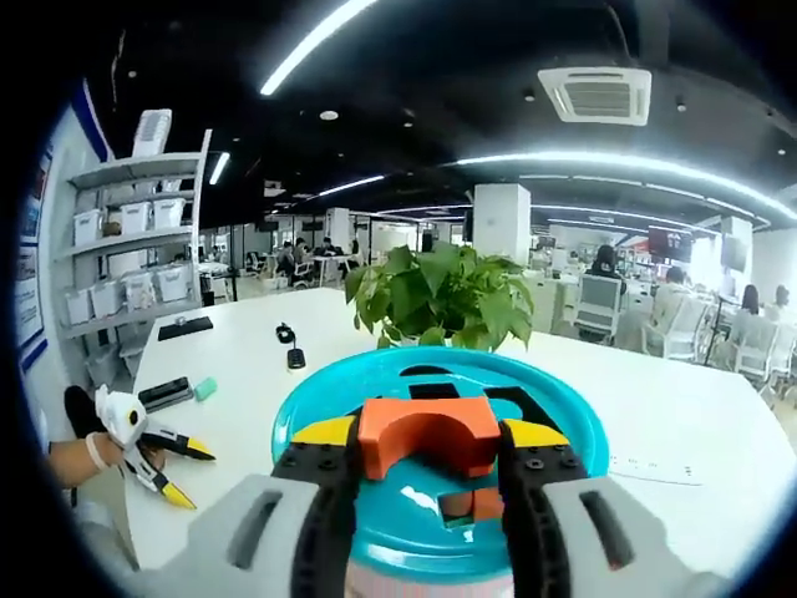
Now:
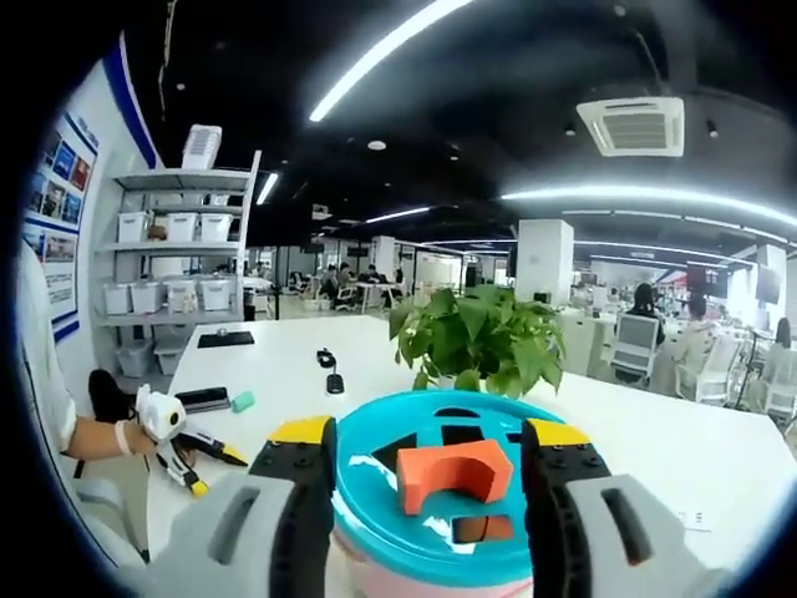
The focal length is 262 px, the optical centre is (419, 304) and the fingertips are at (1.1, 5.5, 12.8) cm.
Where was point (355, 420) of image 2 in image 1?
[313, 385]
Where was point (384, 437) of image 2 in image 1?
[348, 405]
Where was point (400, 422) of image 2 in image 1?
[362, 385]
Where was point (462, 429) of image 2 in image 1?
[433, 387]
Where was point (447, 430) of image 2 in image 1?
[416, 390]
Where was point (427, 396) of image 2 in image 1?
[390, 355]
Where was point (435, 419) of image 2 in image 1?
[401, 379]
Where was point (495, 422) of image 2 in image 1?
[469, 379]
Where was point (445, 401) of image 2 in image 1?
[410, 359]
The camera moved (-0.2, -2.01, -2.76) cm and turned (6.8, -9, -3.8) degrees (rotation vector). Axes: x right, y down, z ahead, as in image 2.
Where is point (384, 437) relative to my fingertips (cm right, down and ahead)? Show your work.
Same point in image 1: (348, 405)
Lens distortion: small
Without the rotation = (348, 405) rotated by (-6.8, 9, 3.8) degrees = (381, 435)
Disparity in x = 381 - 384 = -3 px, too small to triangulate
Depth: about 18.0 cm
Right of the camera: about -2.7 cm
Down from the camera: about 10.2 cm
From the fingertips = (right, down, depth) - fingertips = (-2.7, 10.2, 18.0) - (1.1, 5.5, 12.8) = (-3.8, 4.7, 5.2) cm
Between the fingers? no
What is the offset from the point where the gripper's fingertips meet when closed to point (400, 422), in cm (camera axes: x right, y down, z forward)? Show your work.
Same point in image 1: (362, 385)
Lens distortion: small
Without the rotation = (362, 385) rotated by (-6.8, 9, 3.8) degrees = (396, 415)
Disparity in y = 415 - 422 = -7 px, too small to triangulate
Depth: about 20.3 cm
Right of the camera: about -1.6 cm
Down from the camera: about 9.9 cm
From the fingertips = (right, down, depth) - fingertips = (-1.6, 9.9, 20.3) - (1.1, 5.5, 12.8) = (-2.7, 4.4, 7.5) cm
Between the fingers? no
